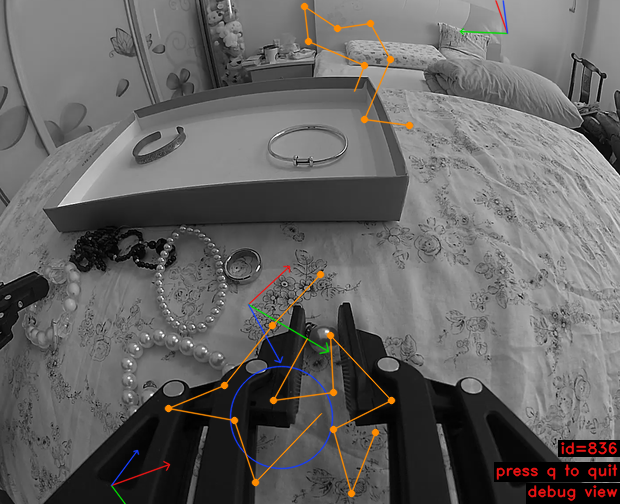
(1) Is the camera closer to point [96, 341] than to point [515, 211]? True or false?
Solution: true
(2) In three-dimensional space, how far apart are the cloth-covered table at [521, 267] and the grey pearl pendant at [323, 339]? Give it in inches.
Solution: about 5.2 inches
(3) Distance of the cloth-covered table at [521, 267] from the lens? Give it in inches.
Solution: about 5.3 inches
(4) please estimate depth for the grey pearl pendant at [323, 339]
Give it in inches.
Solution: about 4.7 inches
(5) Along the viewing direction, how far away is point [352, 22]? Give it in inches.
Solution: about 56.9 inches
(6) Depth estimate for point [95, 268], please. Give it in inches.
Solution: about 6.5 inches
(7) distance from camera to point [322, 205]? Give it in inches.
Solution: about 6.2 inches
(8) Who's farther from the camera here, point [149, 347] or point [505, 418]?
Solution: point [149, 347]
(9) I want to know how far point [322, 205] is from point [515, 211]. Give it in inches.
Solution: about 6.0 inches
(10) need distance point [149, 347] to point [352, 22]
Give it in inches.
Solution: about 86.7 inches
